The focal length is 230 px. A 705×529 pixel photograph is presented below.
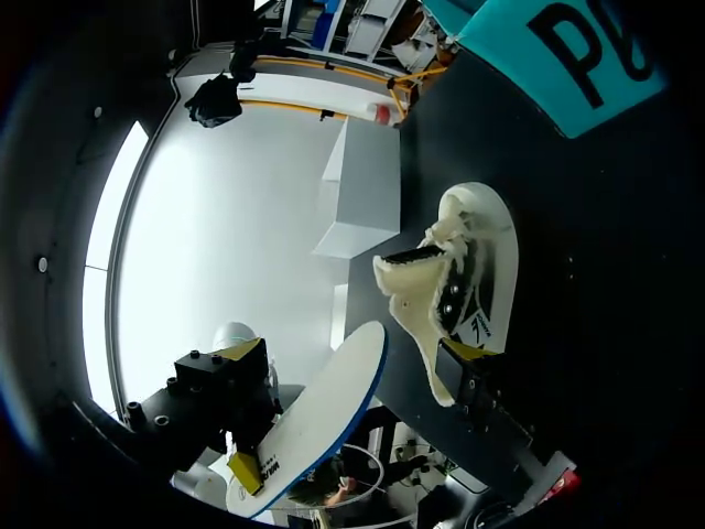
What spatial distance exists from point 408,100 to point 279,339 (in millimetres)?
2447

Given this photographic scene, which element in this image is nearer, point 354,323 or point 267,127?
point 354,323

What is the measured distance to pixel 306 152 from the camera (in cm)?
172.8

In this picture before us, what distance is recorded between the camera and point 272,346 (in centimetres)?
149.4

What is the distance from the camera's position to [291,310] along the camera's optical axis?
1.571 metres

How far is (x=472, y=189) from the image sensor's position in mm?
223

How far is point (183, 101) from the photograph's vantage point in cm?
145.5

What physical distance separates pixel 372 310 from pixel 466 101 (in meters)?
0.507

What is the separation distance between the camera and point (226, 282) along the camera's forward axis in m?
1.465

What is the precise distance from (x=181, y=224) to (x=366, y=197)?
1.632 metres

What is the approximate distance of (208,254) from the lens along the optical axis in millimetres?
1450

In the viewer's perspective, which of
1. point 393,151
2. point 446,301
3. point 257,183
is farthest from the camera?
point 257,183

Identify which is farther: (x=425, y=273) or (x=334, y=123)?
(x=334, y=123)

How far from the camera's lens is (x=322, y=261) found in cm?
167.1

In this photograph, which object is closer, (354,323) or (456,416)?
(456,416)

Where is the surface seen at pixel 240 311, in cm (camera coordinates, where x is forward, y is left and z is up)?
(146.9, 78.5, -34.7)

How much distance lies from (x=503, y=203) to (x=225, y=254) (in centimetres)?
166.8

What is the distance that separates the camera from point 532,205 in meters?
0.184

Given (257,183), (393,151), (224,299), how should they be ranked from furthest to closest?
(257,183) > (224,299) > (393,151)

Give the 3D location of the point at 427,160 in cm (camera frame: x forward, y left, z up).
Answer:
(40.0, -14.4, 19.4)

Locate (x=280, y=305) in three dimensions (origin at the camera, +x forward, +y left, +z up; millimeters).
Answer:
(1554, 507, -309)

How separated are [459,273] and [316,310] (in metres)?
1.507

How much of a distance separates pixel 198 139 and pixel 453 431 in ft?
7.702
